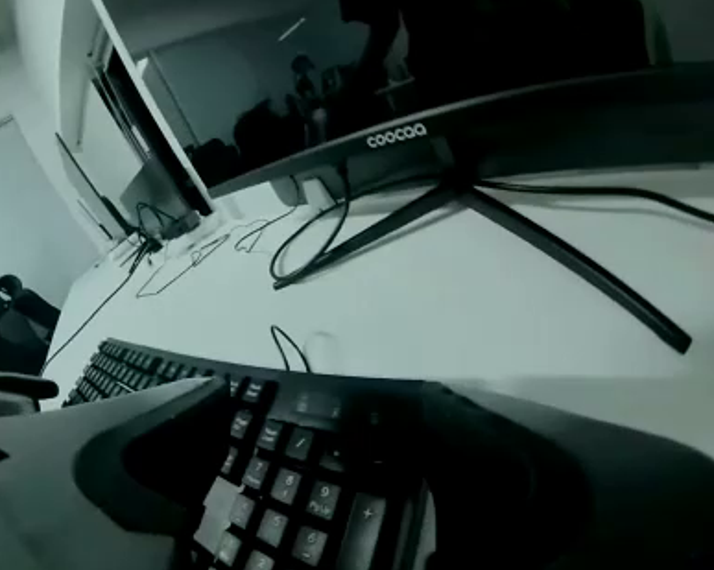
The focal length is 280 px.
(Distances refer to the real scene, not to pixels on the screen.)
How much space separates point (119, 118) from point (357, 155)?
70.26 inches

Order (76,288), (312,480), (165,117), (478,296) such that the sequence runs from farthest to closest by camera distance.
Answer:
(76,288) > (165,117) > (478,296) > (312,480)

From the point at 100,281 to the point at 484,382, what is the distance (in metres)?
1.47

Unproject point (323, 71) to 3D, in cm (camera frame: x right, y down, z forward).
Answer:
(-2.0, -14.7, 15.8)

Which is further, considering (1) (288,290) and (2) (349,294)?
(1) (288,290)

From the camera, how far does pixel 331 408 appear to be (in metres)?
0.14

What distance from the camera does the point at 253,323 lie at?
27.1 cm

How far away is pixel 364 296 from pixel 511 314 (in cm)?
11.5

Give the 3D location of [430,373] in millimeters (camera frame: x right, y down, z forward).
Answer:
(44, 52, 164)

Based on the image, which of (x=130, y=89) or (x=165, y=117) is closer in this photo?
(x=165, y=117)

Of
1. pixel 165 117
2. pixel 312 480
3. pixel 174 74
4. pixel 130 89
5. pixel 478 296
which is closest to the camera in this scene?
pixel 312 480

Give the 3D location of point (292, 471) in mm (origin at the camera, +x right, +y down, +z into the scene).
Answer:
(-27, 85, 114)

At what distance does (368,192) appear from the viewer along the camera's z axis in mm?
335

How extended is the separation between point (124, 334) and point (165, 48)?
1.451 ft

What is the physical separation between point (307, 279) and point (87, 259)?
2985mm

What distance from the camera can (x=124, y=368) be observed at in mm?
232

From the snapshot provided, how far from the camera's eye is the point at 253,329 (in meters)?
0.26

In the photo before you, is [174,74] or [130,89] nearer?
[174,74]

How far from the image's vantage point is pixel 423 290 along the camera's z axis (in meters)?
0.21

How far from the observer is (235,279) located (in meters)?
0.37

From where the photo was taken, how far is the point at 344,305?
239 mm

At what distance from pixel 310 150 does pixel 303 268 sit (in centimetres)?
12.1

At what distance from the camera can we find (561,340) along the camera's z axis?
0.14 meters
